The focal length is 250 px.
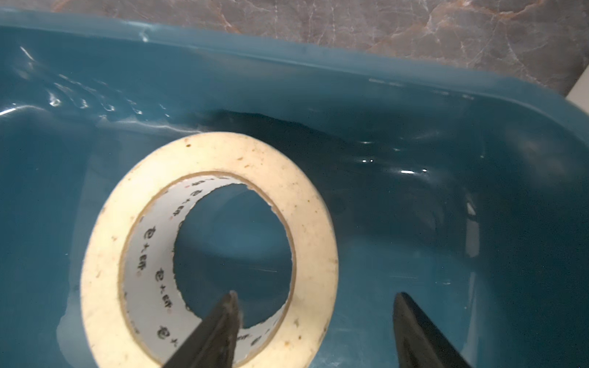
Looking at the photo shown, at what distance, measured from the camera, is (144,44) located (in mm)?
103

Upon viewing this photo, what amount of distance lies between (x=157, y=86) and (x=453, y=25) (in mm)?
176

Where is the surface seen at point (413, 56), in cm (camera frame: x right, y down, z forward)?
(7.4, -7.4, 14.4)

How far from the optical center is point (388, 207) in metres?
0.139

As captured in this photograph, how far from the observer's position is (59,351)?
167mm

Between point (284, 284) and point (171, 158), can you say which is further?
point (284, 284)

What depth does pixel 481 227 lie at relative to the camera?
123 mm

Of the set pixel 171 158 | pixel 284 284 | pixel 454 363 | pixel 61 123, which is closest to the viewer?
pixel 454 363

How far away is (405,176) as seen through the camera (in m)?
0.137

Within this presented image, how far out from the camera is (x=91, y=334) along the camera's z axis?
120 millimetres

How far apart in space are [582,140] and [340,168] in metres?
0.097

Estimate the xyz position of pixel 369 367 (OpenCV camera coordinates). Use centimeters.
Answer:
(4.1, 9.2, 13.7)

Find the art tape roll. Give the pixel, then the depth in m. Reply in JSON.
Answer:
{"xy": [155, 257], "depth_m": 0.140}

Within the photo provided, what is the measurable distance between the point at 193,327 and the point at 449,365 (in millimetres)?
125

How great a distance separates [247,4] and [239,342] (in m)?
0.192

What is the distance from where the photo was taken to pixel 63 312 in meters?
0.168

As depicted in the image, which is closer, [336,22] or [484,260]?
[484,260]

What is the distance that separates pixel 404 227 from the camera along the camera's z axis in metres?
0.137
